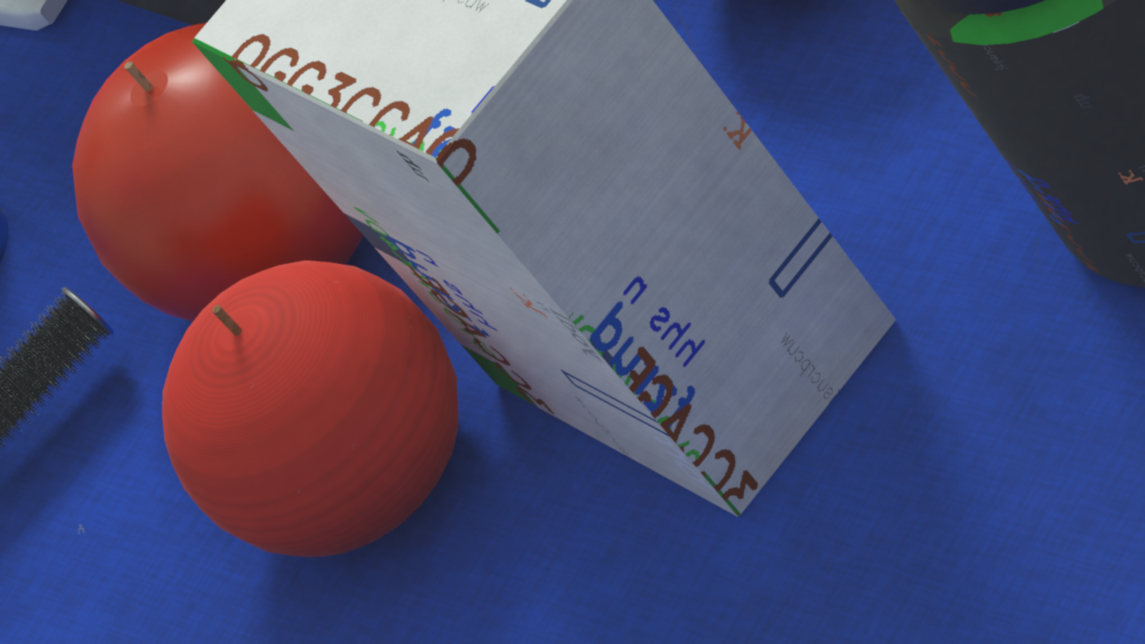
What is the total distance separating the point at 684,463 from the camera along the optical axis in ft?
3.451

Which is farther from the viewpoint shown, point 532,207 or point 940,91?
point 940,91

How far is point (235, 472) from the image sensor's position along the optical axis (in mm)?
1079

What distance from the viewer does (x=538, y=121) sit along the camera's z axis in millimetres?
977

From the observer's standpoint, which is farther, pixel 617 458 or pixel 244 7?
pixel 617 458

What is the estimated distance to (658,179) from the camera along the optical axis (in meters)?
1.007

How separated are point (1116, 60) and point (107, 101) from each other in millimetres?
315

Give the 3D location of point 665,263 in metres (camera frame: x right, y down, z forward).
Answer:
(0.022, -0.014, 1.017)

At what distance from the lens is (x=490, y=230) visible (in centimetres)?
98.2

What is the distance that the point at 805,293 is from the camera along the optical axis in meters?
1.050

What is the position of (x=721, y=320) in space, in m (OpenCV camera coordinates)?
(0.036, 0.000, 1.035)

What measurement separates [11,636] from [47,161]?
17.7cm

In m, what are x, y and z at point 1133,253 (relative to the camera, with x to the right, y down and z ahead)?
(0.133, -0.016, 1.021)

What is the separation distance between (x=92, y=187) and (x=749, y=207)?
0.701 feet

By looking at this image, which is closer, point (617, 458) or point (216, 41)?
point (216, 41)

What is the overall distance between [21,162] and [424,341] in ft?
0.795

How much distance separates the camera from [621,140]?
0.995 meters

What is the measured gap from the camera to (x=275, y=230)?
44.99 inches

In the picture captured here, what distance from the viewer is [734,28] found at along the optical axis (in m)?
1.169

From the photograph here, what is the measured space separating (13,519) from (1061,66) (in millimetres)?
370

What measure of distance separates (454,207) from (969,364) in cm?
14.6
